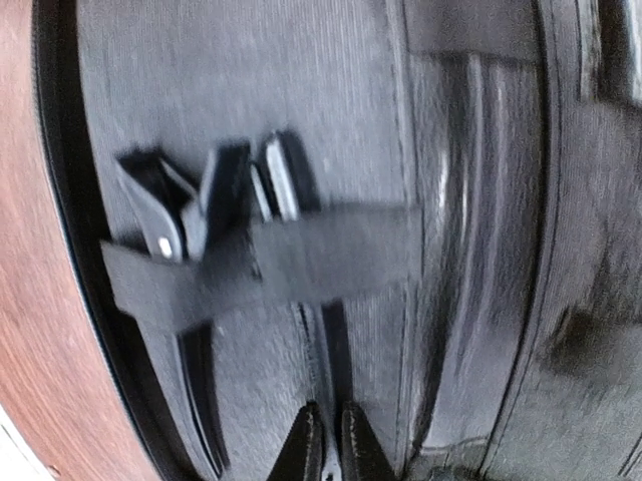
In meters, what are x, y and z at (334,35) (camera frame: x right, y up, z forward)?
(0.002, 0.041, 0.060)

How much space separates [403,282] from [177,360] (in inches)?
2.31

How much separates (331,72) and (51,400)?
0.167 meters

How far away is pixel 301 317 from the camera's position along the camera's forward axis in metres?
0.079

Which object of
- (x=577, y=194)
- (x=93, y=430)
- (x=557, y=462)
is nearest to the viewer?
(x=577, y=194)

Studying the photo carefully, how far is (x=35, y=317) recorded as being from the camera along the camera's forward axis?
0.090m

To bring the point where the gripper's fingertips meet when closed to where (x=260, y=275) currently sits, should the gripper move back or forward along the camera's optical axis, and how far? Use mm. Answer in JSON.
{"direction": "back", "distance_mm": 18}

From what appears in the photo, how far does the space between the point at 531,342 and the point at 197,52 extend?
0.358 feet

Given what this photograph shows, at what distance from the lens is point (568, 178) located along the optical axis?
62mm

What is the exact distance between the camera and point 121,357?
0.082 metres

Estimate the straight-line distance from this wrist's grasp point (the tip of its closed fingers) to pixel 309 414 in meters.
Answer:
0.012

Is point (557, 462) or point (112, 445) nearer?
point (557, 462)

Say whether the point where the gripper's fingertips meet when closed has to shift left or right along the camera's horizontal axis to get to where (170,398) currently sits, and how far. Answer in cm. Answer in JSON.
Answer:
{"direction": "left", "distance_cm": 5.0}

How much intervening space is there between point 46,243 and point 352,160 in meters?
0.095

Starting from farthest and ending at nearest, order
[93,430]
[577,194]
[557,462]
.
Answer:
[93,430]
[557,462]
[577,194]

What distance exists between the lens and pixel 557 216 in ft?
0.219

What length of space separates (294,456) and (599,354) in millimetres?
83

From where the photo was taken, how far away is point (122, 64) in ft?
0.204

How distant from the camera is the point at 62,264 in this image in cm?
8.3

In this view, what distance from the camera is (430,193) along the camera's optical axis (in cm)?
7.1

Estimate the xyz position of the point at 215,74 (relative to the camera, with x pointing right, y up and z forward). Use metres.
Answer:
(-0.023, 0.034, 0.063)

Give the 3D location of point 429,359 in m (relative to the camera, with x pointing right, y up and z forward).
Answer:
(0.028, -0.032, 0.085)

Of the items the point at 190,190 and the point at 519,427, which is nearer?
the point at 190,190

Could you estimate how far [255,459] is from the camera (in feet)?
0.327

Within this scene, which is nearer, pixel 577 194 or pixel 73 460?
pixel 577 194

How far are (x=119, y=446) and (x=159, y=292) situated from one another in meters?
0.110

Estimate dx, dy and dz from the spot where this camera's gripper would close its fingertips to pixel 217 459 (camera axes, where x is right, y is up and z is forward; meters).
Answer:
(-0.040, -0.023, 0.006)
